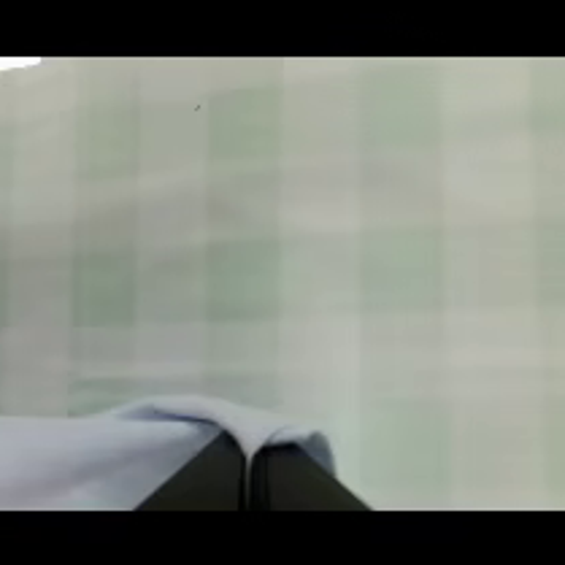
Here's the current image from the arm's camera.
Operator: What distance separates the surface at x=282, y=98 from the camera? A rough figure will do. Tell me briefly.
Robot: The surface at x=282, y=98 sits about 32 cm away.
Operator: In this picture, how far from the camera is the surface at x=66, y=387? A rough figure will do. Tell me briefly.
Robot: 32 cm or so.
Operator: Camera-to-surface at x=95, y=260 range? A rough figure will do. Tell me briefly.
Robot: The camera is 32 cm from the surface at x=95, y=260.
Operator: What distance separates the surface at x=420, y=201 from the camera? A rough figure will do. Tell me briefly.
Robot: Approximately 30 cm.
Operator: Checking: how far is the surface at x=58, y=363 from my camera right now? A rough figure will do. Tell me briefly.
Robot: About 32 cm from the camera.
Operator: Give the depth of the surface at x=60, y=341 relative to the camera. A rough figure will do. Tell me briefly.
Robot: It's about 32 cm away.
